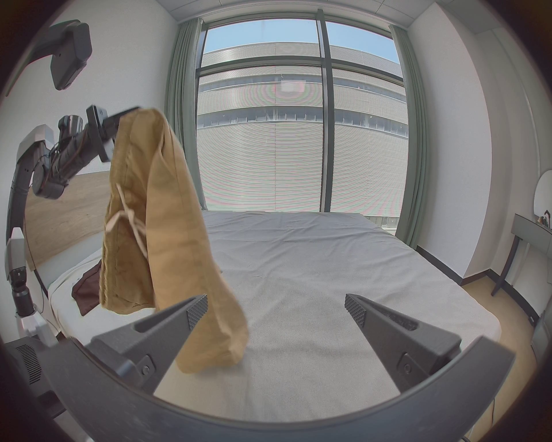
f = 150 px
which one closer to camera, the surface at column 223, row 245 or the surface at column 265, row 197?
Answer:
surface at column 223, row 245
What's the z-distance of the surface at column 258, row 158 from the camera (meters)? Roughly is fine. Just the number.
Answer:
1.4
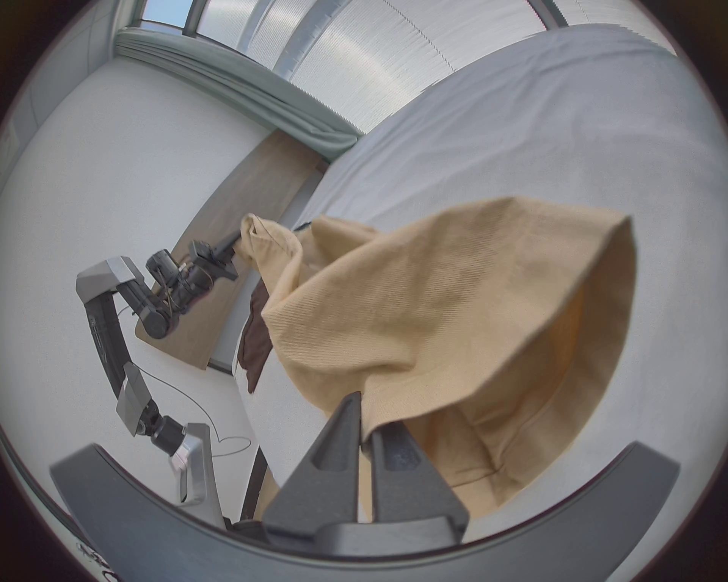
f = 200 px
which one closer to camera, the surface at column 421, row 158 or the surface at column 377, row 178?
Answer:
surface at column 421, row 158
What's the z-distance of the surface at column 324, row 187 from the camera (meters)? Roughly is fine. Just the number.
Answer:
0.9
